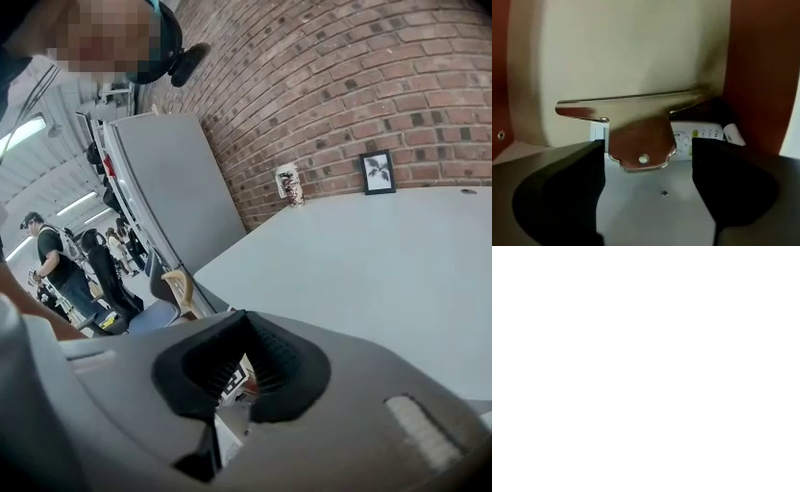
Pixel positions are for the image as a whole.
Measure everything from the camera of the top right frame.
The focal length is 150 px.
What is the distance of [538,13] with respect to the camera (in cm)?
10.3

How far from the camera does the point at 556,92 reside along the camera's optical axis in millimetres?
142

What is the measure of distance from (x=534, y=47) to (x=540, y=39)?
1.1 centimetres

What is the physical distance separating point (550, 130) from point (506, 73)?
0.076 metres

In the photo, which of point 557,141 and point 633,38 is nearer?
point 633,38

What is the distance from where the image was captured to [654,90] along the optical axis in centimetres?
15.1

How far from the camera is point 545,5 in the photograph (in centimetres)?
10.1

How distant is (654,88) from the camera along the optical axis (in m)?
0.150

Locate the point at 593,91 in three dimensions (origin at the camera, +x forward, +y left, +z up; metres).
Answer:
(0.145, 0.051, 0.029)

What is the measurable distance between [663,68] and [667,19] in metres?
0.048

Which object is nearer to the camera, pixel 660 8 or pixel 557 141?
pixel 660 8

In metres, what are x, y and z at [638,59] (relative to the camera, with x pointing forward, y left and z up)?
(0.136, 0.007, 0.059)

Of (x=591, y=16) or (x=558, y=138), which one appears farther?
(x=558, y=138)

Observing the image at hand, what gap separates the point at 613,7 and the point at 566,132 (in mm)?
137

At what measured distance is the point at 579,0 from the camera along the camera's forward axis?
4.08 inches

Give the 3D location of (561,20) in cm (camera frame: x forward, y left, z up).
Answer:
(11.0, 8.1, 8.9)

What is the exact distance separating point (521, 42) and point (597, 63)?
0.084m

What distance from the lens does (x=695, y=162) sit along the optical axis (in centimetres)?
9.6

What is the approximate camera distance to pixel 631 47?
5.12 inches

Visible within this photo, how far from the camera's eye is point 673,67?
0.470 feet

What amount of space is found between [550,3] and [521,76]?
0.081 meters
